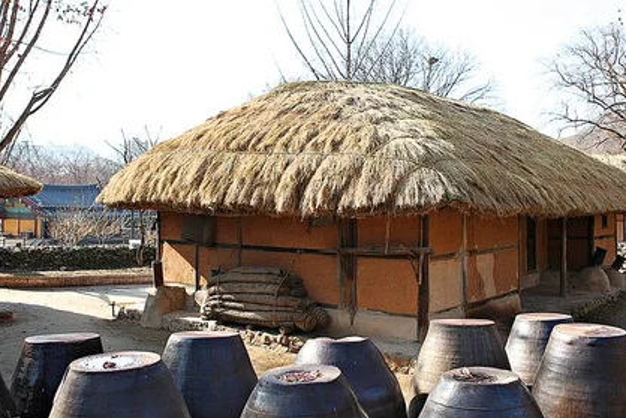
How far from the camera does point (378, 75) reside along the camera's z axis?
25.1m

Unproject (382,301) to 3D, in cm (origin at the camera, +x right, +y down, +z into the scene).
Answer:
(80, 106, 749)

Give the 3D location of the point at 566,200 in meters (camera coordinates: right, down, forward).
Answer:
(3.40, -0.12, 8.62)

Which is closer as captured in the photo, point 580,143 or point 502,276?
point 502,276

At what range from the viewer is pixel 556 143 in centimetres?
1250

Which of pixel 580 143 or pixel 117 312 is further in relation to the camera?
pixel 580 143

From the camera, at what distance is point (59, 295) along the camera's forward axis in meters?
12.5

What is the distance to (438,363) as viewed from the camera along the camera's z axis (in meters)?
4.07

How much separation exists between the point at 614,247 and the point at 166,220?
10.0 m

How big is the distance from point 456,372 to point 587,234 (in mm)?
10068

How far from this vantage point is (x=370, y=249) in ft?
24.6

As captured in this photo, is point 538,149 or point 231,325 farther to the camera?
point 538,149

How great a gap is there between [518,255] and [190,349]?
710 centimetres

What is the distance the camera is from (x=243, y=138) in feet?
28.0

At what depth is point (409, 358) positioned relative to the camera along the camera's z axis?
22.1 ft

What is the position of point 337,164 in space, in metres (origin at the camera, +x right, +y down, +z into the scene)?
(0.28, -0.51, 7.28)

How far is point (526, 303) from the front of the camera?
32.1 ft

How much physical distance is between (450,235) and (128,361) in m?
5.20

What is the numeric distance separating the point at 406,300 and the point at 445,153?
5.55 ft

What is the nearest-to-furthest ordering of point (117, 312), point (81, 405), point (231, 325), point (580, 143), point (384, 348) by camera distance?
point (81, 405) → point (384, 348) → point (231, 325) → point (117, 312) → point (580, 143)

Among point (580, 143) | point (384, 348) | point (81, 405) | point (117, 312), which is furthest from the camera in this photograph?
point (580, 143)

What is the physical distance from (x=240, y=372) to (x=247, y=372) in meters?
0.06

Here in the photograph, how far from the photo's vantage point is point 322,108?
342 inches
